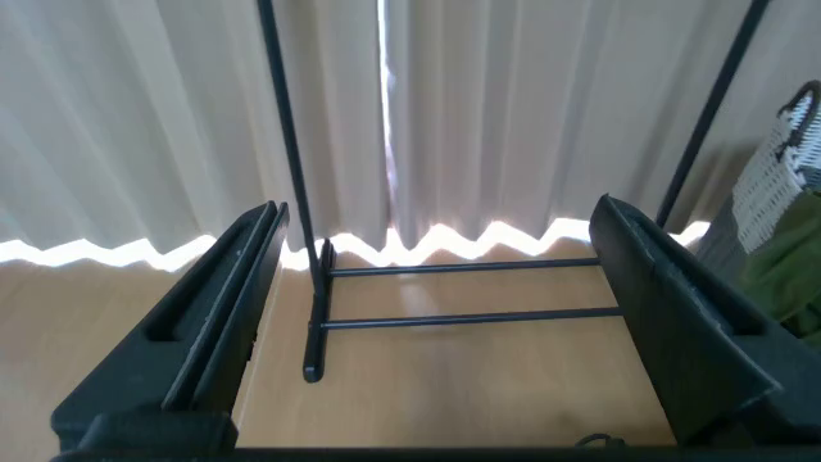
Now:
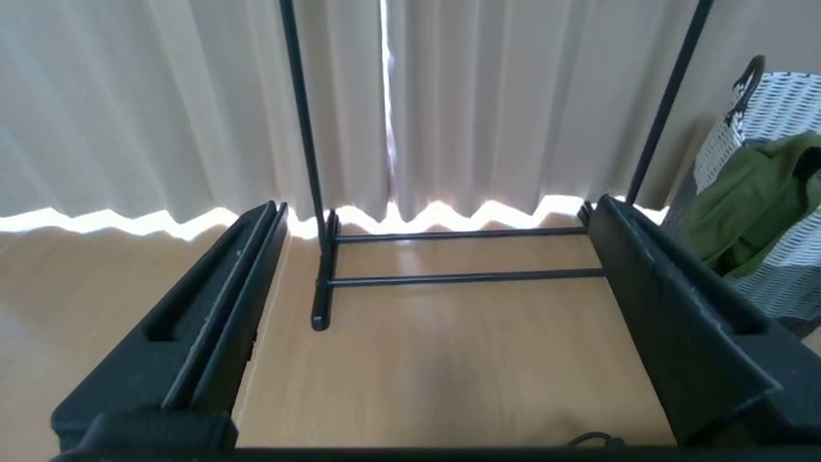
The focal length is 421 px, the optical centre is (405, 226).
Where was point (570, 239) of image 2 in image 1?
[585, 271]
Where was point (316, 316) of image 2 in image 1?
[308, 366]
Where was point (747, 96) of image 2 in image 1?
[802, 129]
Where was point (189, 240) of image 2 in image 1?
[171, 272]
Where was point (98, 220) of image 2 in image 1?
[71, 251]
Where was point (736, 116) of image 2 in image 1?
[790, 151]
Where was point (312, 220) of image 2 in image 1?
[303, 250]
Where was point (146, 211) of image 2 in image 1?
[125, 240]
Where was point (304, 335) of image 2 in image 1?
[295, 388]
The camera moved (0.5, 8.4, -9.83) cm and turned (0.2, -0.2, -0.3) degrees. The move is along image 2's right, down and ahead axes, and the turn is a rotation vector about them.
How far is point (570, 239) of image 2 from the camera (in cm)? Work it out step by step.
Same point in image 1: (585, 271)
Lens distortion: small
Without the rotation = (585, 271) rotated by (-0.2, 0.2, 0.3) degrees = (587, 274)
Parallax in y = 274 - 239 = 35 px
Pixels from centre = 274 - 226 = 48 px
Depth = (focal length * move down - pixels from centre * move ahead) / parallax = (421 * 8.4 - 48 * (-9.83)) / 35 = (3536.4 - (-471.84)) / 35 = 4008.24 / 35 = 114.5 cm
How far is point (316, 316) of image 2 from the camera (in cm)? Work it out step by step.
Same point in image 1: (308, 366)
Lens distortion: small
Without the rotation = (308, 366) rotated by (-0.2, 0.2, 0.3) degrees = (309, 367)
Parallax in y = 367 - 316 = 51 px
Pixels from centre = 367 - 226 = 141 px
Depth = (focal length * move down - pixels from centre * move ahead) / parallax = (421 * 8.4 - 141 * (-9.83)) / 51 = (3536.4 - (-1386.03)) / 51 = 4922.43 / 51 = 96.5 cm
